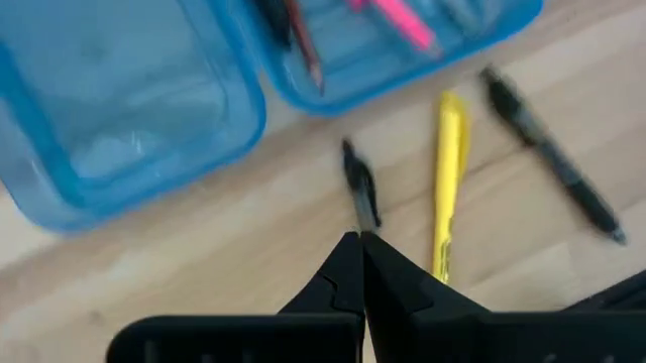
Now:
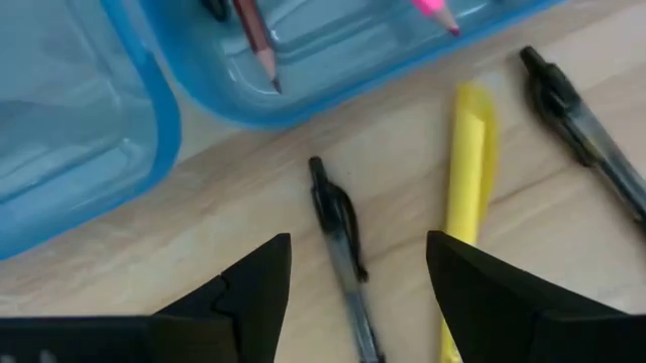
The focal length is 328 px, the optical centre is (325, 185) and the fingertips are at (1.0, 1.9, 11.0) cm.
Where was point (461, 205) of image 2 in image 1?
[445, 174]
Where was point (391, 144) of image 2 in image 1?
[397, 131]
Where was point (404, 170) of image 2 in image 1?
[405, 149]
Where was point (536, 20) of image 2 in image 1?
[495, 49]
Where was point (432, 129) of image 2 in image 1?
[425, 121]
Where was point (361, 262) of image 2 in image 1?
[377, 214]
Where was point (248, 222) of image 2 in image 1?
[298, 186]
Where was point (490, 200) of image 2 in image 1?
[465, 171]
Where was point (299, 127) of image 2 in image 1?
[336, 120]
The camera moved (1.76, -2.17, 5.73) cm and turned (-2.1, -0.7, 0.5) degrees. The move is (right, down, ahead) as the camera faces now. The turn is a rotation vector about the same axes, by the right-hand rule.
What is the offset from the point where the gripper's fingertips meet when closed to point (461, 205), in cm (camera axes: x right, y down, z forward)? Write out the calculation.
Match in image 1: (445, 174)
Lens distortion: small
With the camera's turn undone = (445, 174) rotated by (2.1, 0.7, -0.5) degrees = (450, 161)
Parallax in y = 161 - 205 = -44 px
Pixels from centre = 161 - 185 = -24 px
Depth = (focal length * move down - pixels from centre * move ahead) / parallax = (328 * (-2.17) - (-24) * 5.73) / (-44) = (-711.76 - (-137.52)) / (-44) = -574.24 / (-44) = 13.1 cm
Right of the camera = (x - centre x) * depth / focal length = (461 - 325) * 13.1 / 328 = 5.4 cm
Down from the camera = (y - centre y) * depth / focal length = (205 - 185) * 13.1 / 328 = 0.8 cm
Offset = (right, down, depth) - fingertips = (5.4, 0.8, 13.1) - (1.0, 1.9, 11.0) = (4.4, -1.1, 2.1) cm
Between the fingers? no
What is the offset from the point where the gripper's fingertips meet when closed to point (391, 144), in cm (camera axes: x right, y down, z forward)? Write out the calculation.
Match in image 1: (397, 131)
Lens distortion: small
With the camera's turn undone = (397, 131) rotated by (2.1, 0.7, -0.5) degrees = (401, 118)
Parallax in y = 118 - 144 = -26 px
Pixels from centre = 118 - 185 = -67 px
Depth = (focal length * move down - pixels from centre * move ahead) / parallax = (328 * (-2.17) - (-67) * 5.73) / (-26) = (-711.76 - (-383.91)) / (-26) = -327.85 / (-26) = 12.6 cm
Right of the camera = (x - centre x) * depth / focal length = (391 - 325) * 12.6 / 328 = 2.5 cm
Down from the camera = (y - centre y) * depth / focal length = (144 - 185) * 12.6 / 328 = -1.6 cm
Offset = (right, down, depth) - fingertips = (2.5, -1.6, 12.6) - (1.0, 1.9, 11.0) = (1.5, -3.5, 1.6) cm
Between the fingers? no
